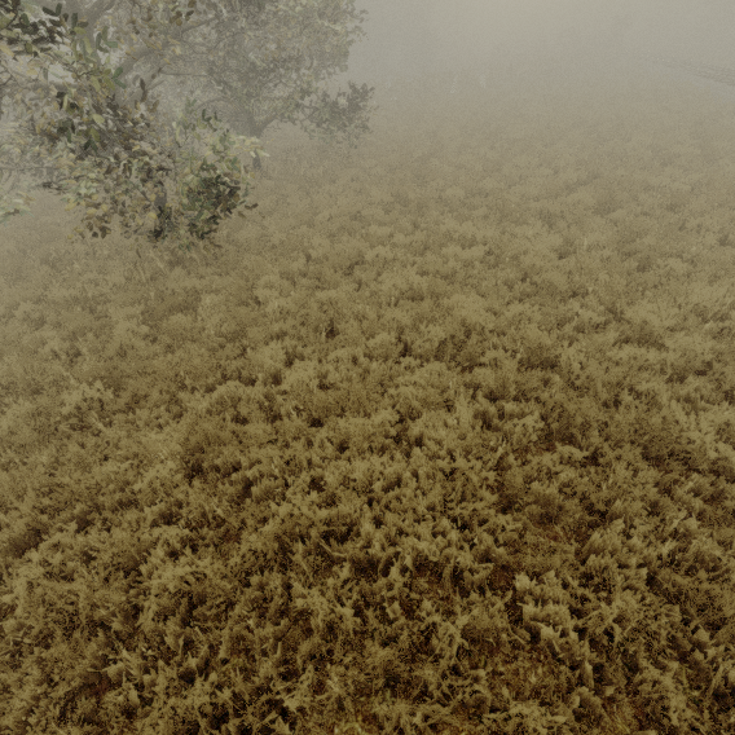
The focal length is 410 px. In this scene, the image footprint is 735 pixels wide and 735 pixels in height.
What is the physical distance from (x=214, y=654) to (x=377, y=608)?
158cm

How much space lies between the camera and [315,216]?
41.1 feet

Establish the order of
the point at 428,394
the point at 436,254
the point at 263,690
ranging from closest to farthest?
1. the point at 263,690
2. the point at 428,394
3. the point at 436,254

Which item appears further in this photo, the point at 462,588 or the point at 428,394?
the point at 428,394

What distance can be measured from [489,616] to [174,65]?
16.7m

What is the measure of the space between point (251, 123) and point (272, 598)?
655 inches

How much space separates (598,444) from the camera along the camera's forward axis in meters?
5.26

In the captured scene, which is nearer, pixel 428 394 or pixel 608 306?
pixel 428 394

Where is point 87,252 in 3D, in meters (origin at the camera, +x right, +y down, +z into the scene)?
(-7.58, -3.10, 10.91)

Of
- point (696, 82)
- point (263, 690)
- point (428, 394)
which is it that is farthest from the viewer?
point (696, 82)

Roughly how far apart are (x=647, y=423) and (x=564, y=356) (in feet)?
4.28

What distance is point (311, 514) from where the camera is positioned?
4.40m

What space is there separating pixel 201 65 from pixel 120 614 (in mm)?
14949

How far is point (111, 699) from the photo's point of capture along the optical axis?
3551 mm

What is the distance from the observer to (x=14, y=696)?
3431 millimetres

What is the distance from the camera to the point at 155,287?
901cm

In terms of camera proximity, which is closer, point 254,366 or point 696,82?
point 254,366

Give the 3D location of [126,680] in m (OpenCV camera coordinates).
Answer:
(-2.21, 2.85, 3.82)

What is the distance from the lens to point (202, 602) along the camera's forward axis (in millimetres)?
4233

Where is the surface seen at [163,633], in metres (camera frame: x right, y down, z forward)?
(-1.95, 2.53, 3.98)

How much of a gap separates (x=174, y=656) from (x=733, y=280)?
33.3ft

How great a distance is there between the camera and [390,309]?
24.1ft

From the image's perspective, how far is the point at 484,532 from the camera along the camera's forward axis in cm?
424
